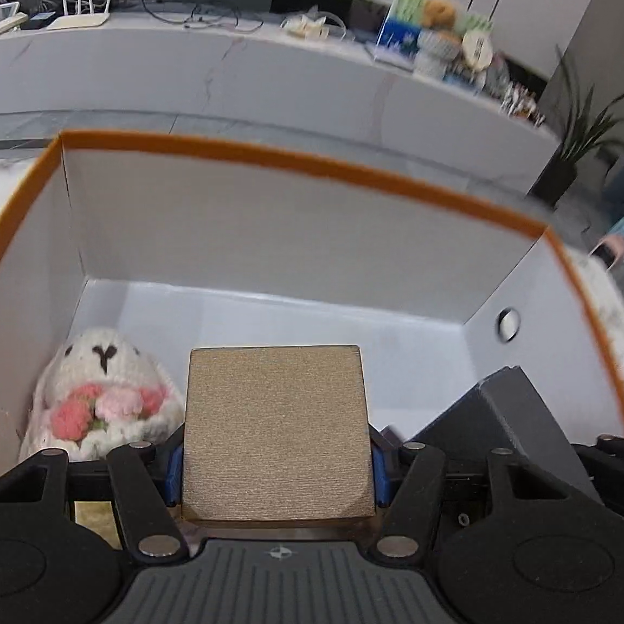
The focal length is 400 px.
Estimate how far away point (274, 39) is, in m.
0.990
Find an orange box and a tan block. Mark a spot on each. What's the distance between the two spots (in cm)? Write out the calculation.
Orange box: at (7, 208), depth ≈ 13.1 cm
Tan block: at (275, 431), depth ≈ 11.3 cm
Offset across the image ≈ 13.4 cm
Depth offset = 13.1 - 11.3 = 1.8 cm
Straight-line distance = √(offset across the image² + depth offset²) = √(13.4² + 1.8²) = 13.5 cm
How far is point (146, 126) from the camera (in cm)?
110.9
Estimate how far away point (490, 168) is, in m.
1.324
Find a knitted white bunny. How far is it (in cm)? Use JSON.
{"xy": [104, 393], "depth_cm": 14.1}
